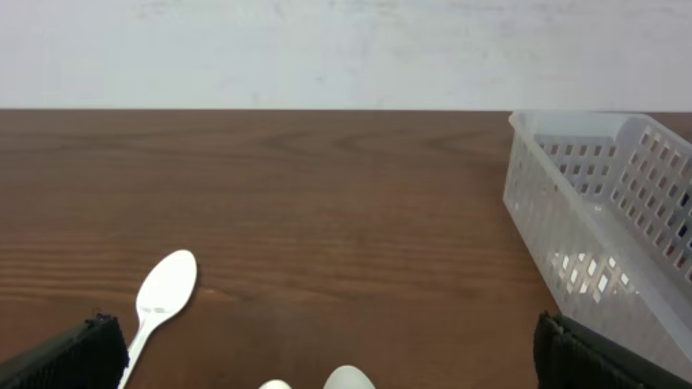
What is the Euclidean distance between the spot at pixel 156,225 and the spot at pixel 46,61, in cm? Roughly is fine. 34 cm
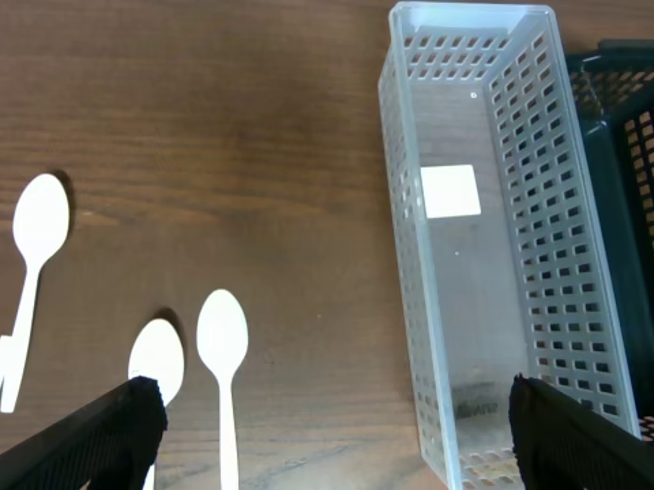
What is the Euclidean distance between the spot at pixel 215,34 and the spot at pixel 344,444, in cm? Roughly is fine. 35 cm
